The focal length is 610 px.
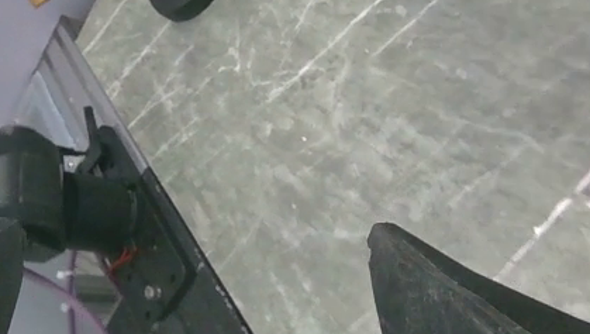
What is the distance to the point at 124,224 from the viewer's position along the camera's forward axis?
485 mm

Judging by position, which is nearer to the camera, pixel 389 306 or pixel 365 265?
pixel 389 306

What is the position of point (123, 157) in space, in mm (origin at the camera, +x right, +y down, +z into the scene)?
(-155, -9, 533)

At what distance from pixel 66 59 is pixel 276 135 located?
13.73 inches

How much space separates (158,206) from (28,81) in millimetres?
328

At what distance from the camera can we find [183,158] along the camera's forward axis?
484 millimetres

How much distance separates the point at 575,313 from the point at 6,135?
0.358 metres

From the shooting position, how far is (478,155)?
0.325 m

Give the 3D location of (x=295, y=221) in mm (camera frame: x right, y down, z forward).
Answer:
(-1, 35, 397)

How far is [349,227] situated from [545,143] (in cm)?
11.7

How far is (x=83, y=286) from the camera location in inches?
21.14

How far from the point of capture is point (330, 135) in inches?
15.38

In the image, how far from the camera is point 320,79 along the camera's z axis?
1.326ft

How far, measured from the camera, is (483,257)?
1.028ft

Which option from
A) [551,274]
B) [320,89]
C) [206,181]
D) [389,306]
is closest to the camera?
[389,306]

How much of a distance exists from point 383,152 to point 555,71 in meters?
0.099

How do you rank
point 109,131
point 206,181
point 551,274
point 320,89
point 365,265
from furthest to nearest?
point 109,131 → point 206,181 → point 320,89 → point 365,265 → point 551,274

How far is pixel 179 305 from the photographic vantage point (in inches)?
17.81

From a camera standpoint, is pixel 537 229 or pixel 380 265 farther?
pixel 537 229

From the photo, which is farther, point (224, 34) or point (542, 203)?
point (224, 34)

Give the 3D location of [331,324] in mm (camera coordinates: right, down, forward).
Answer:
(20, 92, 364)

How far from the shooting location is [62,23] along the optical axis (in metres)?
0.678

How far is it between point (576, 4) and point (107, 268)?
0.391 metres
